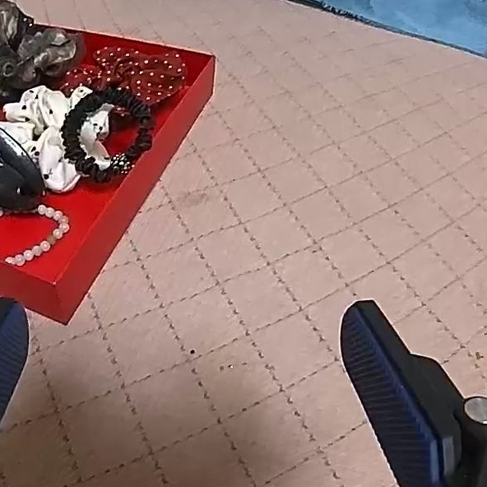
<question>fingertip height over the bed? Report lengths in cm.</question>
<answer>10.6 centimetres</answer>
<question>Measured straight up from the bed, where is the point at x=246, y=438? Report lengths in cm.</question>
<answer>0.0 centimetres</answer>
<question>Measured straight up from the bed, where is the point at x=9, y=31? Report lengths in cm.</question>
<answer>4.7 centimetres</answer>
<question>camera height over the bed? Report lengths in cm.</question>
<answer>21.9 centimetres</answer>
